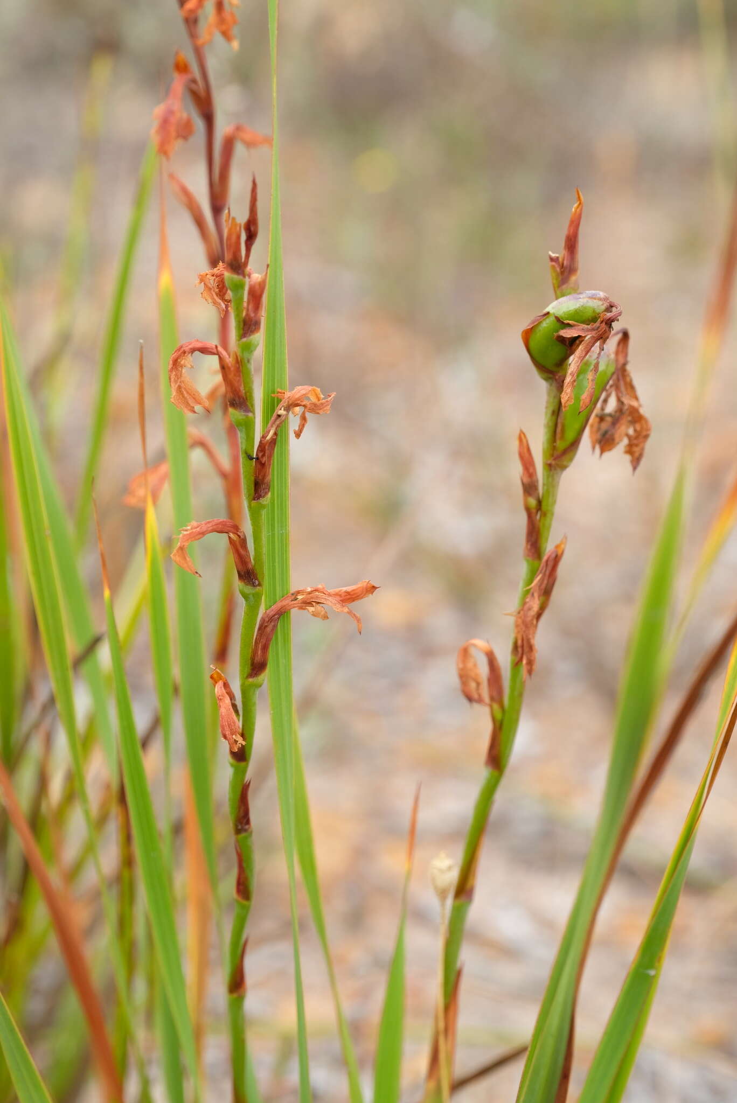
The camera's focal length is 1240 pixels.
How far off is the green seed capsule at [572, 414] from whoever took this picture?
172 mm
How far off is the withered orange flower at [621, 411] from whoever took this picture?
189 mm
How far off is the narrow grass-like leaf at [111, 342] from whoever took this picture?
265 mm
